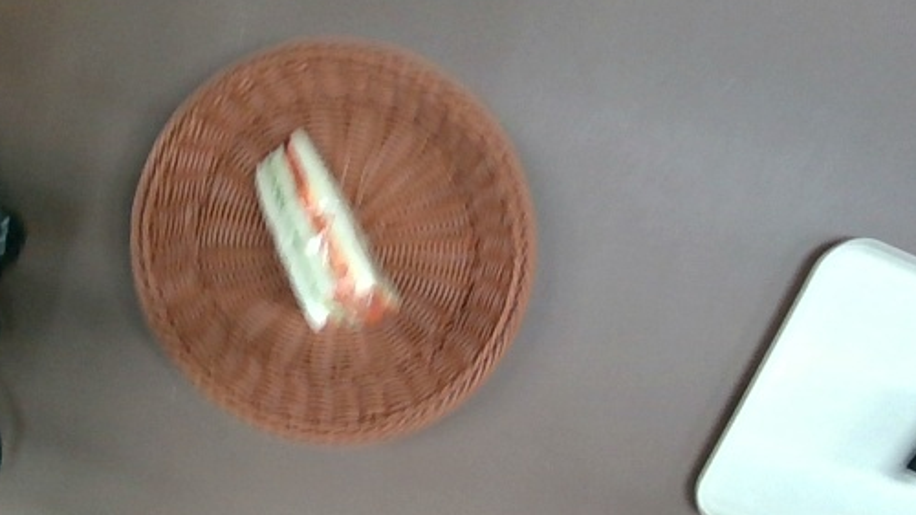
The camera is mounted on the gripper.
The estimated width of the round reddish-brown basket at column 420, row 372 is 29 centimetres.
Looking at the cream tray at column 825, row 437 and the sandwich at column 323, row 233, the one further back is the cream tray.
The true width of the sandwich at column 323, row 233 is 6 centimetres.
The sandwich at column 323, row 233 lies at a distance from the round reddish-brown basket at column 420, row 372 of about 16 centimetres.
